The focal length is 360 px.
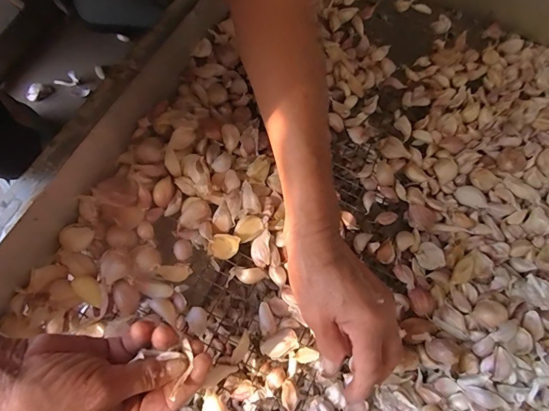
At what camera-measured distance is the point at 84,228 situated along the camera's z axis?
0.34m

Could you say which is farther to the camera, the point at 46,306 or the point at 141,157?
the point at 141,157

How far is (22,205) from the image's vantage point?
29.9 cm

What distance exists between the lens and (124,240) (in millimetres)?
360

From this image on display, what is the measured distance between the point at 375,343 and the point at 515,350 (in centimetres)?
17.4

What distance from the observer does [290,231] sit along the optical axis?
28.3 centimetres

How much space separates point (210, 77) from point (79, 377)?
33.2 centimetres

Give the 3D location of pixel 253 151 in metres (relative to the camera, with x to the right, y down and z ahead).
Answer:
(-0.023, -0.059, 0.393)

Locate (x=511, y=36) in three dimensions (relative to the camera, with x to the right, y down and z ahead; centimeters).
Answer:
(32.3, -23.0, 48.4)

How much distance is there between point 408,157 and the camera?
1.389ft

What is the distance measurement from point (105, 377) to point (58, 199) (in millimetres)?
166

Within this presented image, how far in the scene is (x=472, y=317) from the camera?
1.149 ft

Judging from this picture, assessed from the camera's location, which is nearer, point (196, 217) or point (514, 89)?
point (196, 217)

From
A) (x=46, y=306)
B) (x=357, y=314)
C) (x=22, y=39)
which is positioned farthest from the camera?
(x=22, y=39)

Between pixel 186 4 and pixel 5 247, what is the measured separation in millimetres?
291

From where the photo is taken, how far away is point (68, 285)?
0.33 metres

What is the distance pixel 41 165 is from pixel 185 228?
13.4 cm

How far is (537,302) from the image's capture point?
0.35 metres

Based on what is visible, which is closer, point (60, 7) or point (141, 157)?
point (141, 157)

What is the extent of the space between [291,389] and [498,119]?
39.7cm

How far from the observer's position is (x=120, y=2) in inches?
19.70

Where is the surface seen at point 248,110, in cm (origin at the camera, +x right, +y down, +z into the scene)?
(-3.0, -11.0, 41.9)

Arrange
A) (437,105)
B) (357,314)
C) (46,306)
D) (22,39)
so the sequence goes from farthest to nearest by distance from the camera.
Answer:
(22,39) > (437,105) > (46,306) > (357,314)
